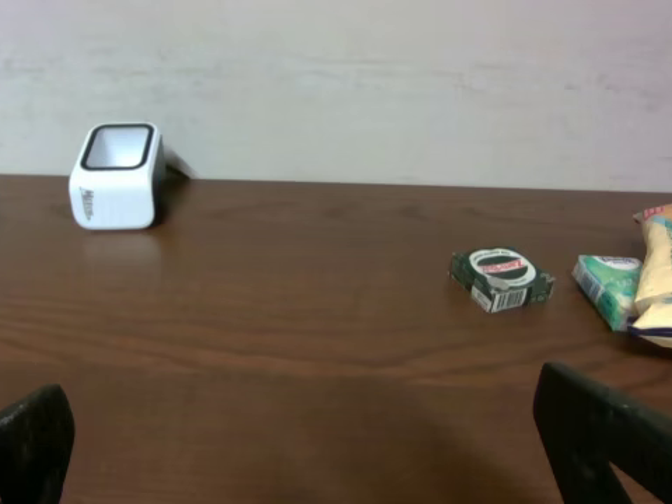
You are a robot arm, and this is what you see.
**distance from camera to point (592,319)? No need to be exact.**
40 cm

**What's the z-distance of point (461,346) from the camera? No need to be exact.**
36 cm

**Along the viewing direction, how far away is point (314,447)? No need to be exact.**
27 cm

